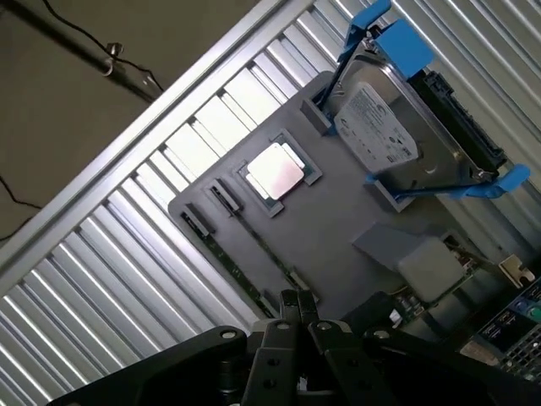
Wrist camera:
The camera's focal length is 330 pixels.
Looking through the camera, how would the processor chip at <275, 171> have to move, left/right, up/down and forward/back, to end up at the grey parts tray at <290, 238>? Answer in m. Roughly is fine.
right by 0.01 m, down by 0.06 m, forward by 0.02 m

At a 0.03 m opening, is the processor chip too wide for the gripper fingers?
yes

